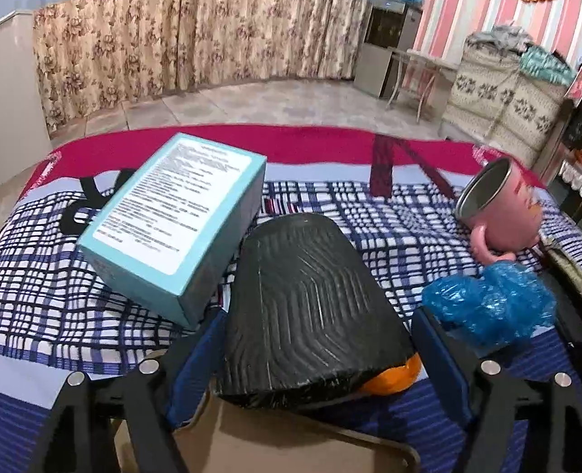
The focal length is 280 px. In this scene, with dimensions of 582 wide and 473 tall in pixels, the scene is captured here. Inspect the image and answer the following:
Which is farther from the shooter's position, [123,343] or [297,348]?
[123,343]

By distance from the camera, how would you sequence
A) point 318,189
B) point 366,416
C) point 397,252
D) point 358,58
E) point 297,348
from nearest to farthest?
1. point 297,348
2. point 366,416
3. point 397,252
4. point 318,189
5. point 358,58

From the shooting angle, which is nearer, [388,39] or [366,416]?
[366,416]

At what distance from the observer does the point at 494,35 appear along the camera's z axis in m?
1.092

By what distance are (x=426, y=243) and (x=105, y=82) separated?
7.022 ft

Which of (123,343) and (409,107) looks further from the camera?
(409,107)

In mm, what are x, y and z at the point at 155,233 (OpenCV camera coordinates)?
(-65, -2, 124)

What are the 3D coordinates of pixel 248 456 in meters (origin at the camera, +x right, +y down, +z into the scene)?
(-0.022, 0.101, 0.098)

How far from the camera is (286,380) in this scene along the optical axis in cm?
7.9

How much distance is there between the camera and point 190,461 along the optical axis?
0.301 ft

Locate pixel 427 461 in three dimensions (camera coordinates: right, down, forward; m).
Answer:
(0.067, 0.119, 0.097)

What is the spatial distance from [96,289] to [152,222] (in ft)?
0.216

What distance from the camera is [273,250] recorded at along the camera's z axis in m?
0.118

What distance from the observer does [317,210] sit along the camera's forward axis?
0.209 meters

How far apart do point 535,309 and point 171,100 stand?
2.202 metres

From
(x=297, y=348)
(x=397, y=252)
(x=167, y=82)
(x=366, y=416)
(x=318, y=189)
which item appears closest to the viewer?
(x=297, y=348)

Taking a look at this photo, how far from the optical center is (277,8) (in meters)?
1.714

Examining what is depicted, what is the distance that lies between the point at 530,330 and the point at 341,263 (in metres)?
0.136

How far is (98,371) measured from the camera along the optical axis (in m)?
0.110

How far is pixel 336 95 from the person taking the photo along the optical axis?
2.153 metres

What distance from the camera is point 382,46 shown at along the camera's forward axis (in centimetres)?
204.5

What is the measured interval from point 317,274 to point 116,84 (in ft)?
7.014

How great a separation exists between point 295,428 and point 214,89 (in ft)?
7.690
